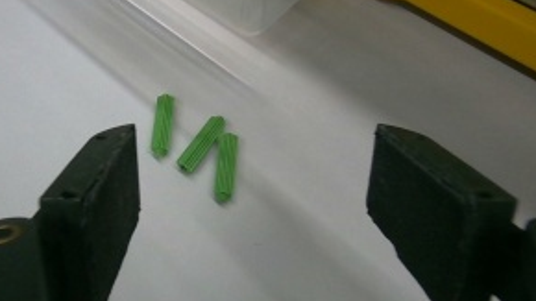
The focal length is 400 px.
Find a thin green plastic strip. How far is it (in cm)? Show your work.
Position in the image: (202, 143)
Opposite edges: (183, 168), (221, 118)
Size in the image = √((221 − 183)² + (168 − 118)²) = 63 px
True size ≈ 2.5 cm
Depth = focal length × true size / size in the image = 400 × 2.5 / 63 = 15.9 cm
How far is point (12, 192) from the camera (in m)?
0.143
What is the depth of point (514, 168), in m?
0.144
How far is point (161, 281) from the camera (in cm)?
12.7
